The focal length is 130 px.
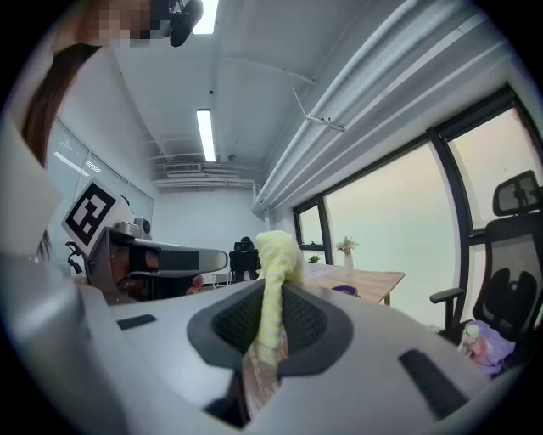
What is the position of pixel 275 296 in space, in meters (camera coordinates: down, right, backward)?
(0.063, 0.000, -0.093)

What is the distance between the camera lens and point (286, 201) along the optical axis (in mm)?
2811

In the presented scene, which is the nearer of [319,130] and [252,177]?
[319,130]

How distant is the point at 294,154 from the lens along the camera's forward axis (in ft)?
4.38

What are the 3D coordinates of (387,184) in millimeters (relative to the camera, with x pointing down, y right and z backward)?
(-349, 1187, -1074)

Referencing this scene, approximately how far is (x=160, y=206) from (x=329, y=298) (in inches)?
174.39

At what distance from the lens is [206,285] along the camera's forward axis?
115.14 inches

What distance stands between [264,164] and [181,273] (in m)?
3.95

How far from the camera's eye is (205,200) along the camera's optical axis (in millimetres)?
3489

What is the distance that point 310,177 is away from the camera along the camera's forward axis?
6.118 ft

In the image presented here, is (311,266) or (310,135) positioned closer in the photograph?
(310,135)

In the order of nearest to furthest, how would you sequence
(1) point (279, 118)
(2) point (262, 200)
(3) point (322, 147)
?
(3) point (322, 147) → (1) point (279, 118) → (2) point (262, 200)

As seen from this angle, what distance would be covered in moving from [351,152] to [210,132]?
6.775 feet

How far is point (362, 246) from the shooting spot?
55.48 inches

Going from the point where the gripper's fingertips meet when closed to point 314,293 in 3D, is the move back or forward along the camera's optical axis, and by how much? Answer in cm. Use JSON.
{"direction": "back", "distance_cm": 3.2}

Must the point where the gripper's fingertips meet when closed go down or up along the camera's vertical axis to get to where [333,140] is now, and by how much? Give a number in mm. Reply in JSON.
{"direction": "up", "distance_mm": 846}

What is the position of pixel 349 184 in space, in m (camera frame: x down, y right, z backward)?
(-0.454, 1.021, -1.588)

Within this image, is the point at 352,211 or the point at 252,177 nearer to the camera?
the point at 352,211

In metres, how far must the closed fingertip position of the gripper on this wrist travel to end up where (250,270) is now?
2.23

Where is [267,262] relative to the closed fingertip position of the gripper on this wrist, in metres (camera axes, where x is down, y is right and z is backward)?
(-0.013, 0.001, -0.002)

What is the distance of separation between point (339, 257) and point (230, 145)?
10.661 ft

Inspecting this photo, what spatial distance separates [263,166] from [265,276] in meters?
4.00

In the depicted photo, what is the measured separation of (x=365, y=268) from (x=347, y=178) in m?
1.19

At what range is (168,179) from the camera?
2.81 m

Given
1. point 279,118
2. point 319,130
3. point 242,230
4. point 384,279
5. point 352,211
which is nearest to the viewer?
point 384,279

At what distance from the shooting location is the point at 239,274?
209.1cm

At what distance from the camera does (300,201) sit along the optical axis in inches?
102.13
